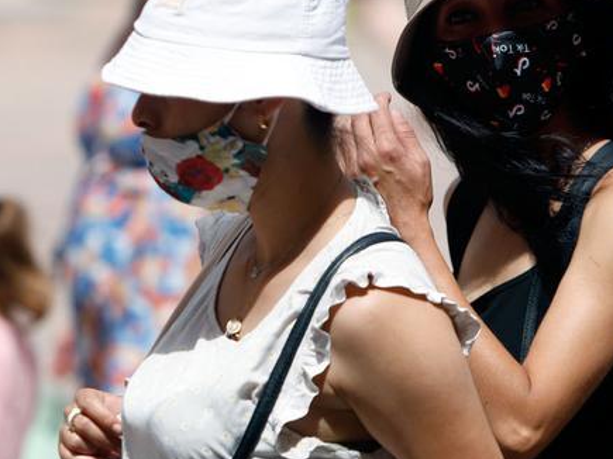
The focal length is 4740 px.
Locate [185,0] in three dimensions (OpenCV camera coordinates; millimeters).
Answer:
(-128, -241, 4993)

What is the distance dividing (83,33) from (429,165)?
28936mm

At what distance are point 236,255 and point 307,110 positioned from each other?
0.41m

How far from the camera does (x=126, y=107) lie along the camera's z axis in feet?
31.3

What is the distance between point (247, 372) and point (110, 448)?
0.42 metres

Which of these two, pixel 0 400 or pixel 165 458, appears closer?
pixel 165 458

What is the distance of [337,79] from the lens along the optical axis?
16.4 ft

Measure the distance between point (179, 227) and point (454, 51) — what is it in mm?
3925

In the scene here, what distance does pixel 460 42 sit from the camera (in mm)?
5516

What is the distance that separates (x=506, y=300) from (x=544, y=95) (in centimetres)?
25

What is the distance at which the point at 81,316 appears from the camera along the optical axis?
969 cm

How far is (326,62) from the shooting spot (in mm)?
5003

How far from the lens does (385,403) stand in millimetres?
4816

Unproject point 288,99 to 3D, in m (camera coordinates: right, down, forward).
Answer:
(-0.02, -0.14, 5.03)

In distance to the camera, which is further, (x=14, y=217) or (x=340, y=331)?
(x=14, y=217)

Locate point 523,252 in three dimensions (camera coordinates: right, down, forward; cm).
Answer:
(25, 3, 552)

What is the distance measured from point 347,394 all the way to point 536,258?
0.62 meters

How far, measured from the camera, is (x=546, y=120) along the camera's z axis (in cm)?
560

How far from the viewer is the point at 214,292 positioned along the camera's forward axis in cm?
540

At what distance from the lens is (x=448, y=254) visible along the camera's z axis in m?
5.99
